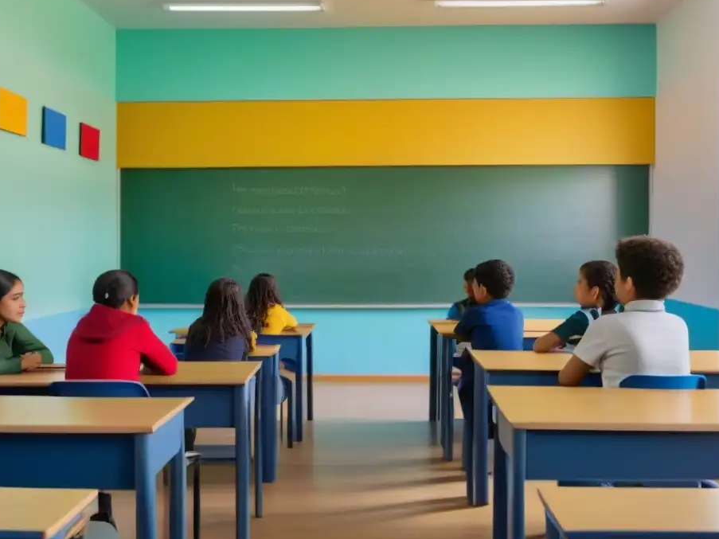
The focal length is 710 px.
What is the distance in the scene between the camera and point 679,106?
5.73 m

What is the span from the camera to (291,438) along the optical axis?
438 centimetres

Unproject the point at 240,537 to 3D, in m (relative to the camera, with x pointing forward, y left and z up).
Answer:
(2.88, 0.48, -1.07)

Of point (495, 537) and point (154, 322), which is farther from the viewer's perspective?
point (154, 322)

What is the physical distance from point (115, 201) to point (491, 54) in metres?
3.59

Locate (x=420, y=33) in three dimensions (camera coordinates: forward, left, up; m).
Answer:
(6.23, -0.54, 2.07)

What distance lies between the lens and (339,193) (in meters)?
6.35

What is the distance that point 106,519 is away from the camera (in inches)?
86.7

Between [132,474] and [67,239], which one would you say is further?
[67,239]

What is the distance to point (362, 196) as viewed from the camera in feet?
20.8

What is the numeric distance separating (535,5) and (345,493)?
404 centimetres

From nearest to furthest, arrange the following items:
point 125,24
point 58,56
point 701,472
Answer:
point 701,472, point 58,56, point 125,24

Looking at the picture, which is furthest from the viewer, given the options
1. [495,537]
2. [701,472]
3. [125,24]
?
[125,24]

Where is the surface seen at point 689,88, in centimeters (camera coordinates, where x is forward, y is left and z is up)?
(552, -258, 141)

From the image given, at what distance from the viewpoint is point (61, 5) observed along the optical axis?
17.4 feet

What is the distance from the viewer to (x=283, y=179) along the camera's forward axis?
6360mm

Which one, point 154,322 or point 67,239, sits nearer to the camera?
point 67,239

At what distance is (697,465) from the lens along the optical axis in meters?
1.87

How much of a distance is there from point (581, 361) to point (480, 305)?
127 centimetres

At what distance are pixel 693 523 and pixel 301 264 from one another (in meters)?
5.27

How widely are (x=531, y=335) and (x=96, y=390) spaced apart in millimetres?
2783

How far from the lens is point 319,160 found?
6.32 metres

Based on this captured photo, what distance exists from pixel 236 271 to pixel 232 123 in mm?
1317
